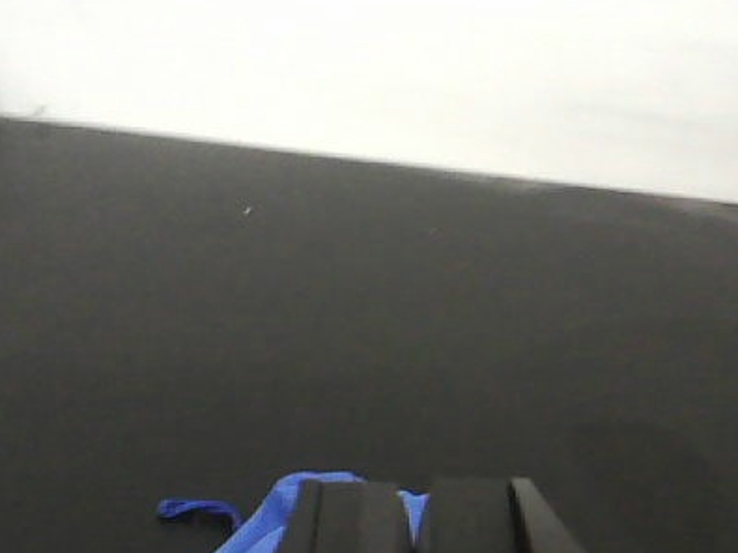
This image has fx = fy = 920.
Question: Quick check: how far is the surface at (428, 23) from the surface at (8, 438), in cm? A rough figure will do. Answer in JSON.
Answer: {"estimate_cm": 49}

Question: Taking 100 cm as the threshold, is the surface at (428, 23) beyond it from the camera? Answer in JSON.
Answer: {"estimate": false}

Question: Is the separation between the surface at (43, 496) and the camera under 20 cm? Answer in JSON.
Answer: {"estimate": false}

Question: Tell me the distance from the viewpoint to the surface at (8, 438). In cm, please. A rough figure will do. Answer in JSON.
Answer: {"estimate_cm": 53}

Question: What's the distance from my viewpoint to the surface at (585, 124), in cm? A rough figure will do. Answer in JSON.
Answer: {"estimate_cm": 86}

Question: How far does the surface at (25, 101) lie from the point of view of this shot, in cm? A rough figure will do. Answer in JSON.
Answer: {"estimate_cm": 89}

